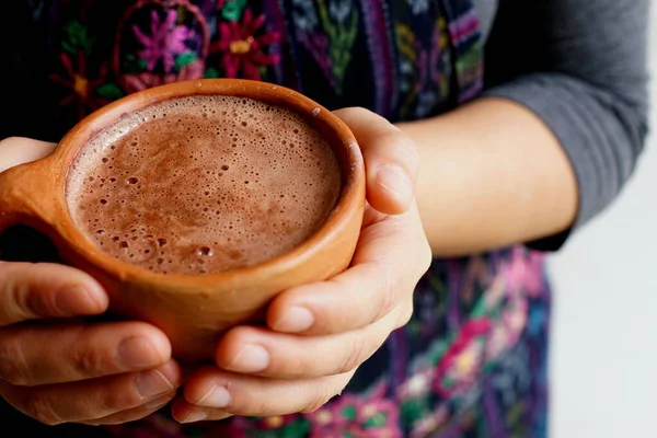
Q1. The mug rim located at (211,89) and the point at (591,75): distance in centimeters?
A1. 25.8

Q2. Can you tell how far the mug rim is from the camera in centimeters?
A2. 42.6

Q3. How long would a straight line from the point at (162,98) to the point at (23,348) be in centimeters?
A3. 10.6

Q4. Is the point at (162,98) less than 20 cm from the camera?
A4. Nope

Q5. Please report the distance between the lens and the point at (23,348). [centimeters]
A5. 39.3

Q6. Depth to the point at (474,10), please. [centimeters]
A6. 54.6

